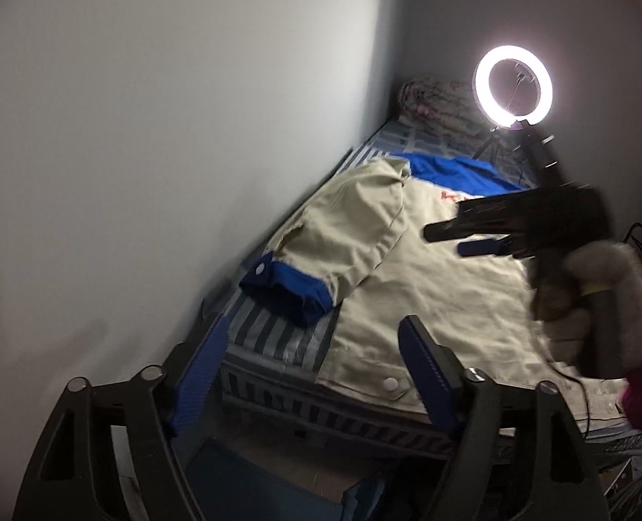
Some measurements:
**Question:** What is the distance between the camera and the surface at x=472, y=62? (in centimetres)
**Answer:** 114.0 centimetres.

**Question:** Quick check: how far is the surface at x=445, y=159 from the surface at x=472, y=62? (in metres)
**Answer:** 1.045 metres.

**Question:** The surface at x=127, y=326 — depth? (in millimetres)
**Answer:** 215 millimetres.

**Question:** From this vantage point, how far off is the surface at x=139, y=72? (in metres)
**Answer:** 0.135 metres.

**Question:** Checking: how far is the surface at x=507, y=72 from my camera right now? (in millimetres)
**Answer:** 566 millimetres.

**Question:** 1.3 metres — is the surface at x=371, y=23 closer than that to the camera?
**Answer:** Yes.

